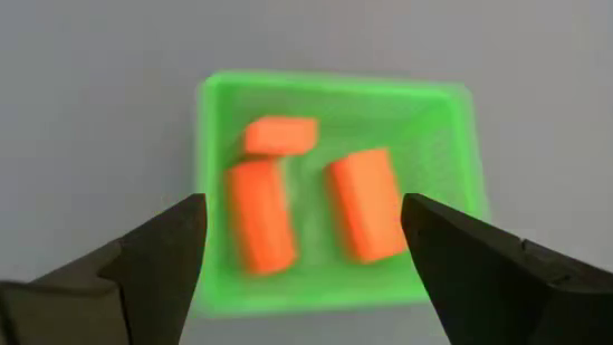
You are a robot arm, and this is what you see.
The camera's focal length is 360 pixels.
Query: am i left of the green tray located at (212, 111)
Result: Nope
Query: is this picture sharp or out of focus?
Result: it's quite blurry, especially the tray and the blocks in it.
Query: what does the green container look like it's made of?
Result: it looks like it's made of plastic.
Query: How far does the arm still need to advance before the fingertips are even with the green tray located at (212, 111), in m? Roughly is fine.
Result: 0.07 metres
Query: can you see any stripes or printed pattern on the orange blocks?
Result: no, they look plain
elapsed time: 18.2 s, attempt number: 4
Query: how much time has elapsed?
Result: 18.2 seconds have elapsed.
